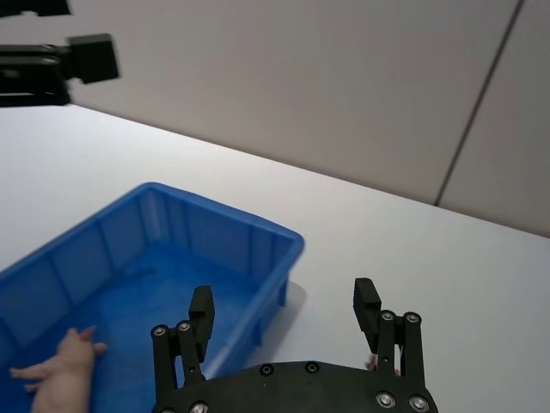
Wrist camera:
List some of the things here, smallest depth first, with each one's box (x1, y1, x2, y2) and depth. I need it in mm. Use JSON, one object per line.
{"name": "pink toy pig", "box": [10, 326, 107, 413], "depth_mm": 221}
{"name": "blue plastic bin", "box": [0, 183, 303, 413], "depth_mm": 343}

